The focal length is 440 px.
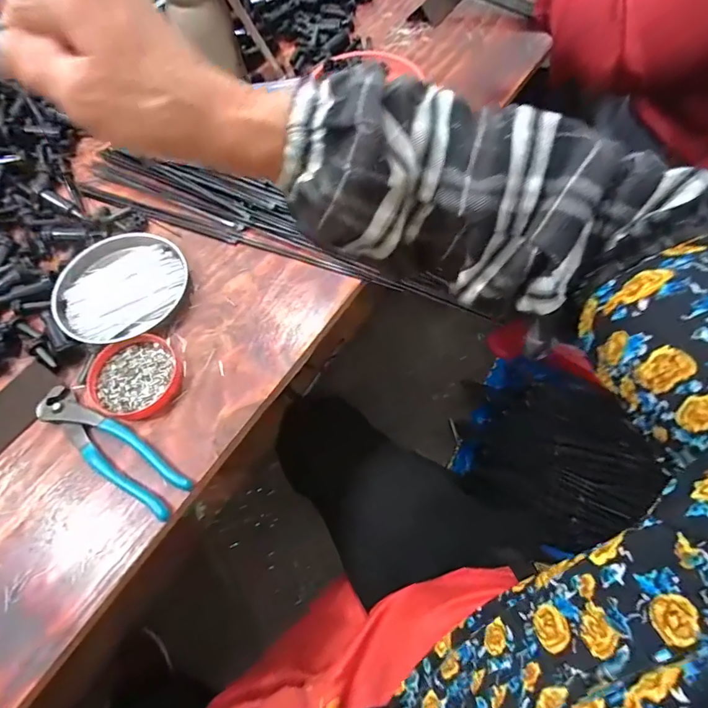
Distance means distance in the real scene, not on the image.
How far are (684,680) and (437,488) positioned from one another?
457 millimetres

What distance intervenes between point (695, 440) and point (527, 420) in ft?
3.092

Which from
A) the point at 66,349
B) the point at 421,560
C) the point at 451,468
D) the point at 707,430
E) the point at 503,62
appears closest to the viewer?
the point at 707,430

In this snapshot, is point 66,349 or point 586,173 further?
point 66,349

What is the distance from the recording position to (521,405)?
107.5 centimetres

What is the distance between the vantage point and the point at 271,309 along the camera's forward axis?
44.7 cm

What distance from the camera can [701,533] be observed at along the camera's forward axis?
0.163 metres

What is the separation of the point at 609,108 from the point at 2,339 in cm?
90.9

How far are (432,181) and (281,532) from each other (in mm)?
1049

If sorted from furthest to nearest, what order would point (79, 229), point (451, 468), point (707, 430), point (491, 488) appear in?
point (451, 468)
point (491, 488)
point (79, 229)
point (707, 430)

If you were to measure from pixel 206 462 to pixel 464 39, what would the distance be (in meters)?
0.682

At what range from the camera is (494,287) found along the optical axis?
0.801 ft

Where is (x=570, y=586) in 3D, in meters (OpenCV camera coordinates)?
(0.100, 0.108, 0.204)

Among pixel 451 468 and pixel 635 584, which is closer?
pixel 635 584

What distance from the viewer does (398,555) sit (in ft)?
1.836

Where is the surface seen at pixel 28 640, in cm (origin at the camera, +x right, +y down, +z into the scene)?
(-24.8, 21.8, 33.5)

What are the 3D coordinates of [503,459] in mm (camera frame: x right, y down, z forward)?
(367, 259, 1083)

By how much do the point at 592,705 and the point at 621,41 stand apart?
540 mm

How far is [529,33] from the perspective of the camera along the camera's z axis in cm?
64.4

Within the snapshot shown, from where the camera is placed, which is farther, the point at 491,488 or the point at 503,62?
the point at 491,488

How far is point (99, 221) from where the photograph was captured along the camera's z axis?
0.501 meters

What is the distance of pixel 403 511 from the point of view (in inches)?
22.87

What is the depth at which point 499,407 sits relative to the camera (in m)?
1.104
